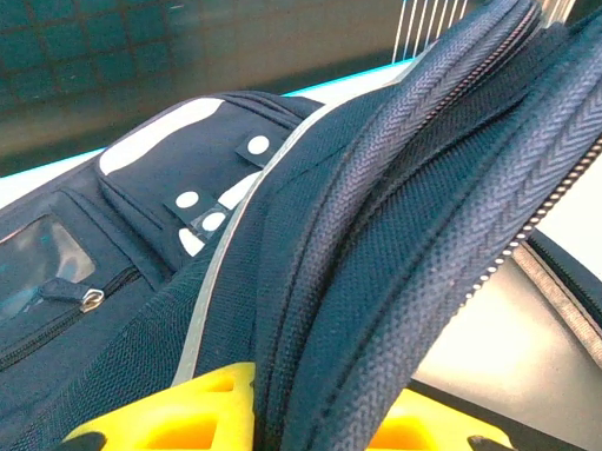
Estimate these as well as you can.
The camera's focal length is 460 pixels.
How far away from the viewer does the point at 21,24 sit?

37.1 centimeters

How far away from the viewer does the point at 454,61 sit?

7.1 centimeters

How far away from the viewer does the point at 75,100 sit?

43.6 centimeters

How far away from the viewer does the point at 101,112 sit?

45.9 centimeters

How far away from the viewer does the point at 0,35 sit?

36.8 centimeters

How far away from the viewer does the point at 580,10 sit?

68.3 centimeters

